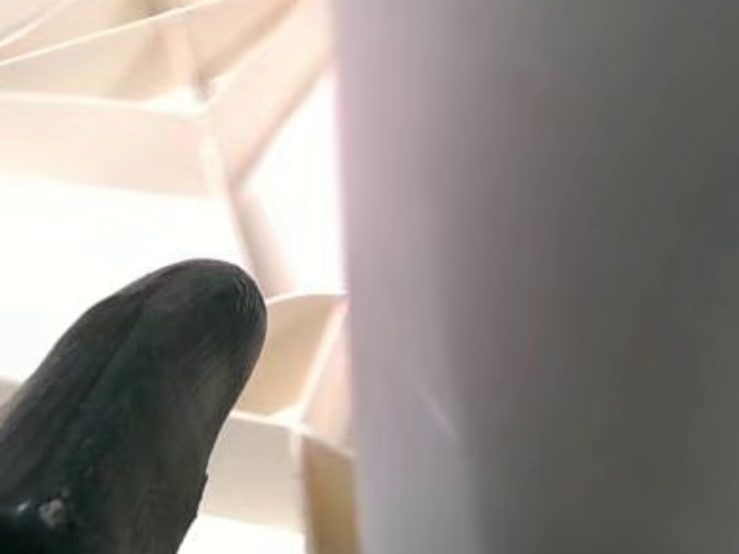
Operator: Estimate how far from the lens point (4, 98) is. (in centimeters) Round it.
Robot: About 24cm.
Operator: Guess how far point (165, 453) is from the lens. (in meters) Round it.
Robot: I'd say 0.07m.
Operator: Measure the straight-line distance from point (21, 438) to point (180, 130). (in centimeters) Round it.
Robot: Approximately 17cm.
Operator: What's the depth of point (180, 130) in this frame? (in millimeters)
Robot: Somewhere near 222mm.
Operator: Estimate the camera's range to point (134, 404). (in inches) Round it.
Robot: Estimated at 3in.
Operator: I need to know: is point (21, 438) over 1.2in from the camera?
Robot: yes
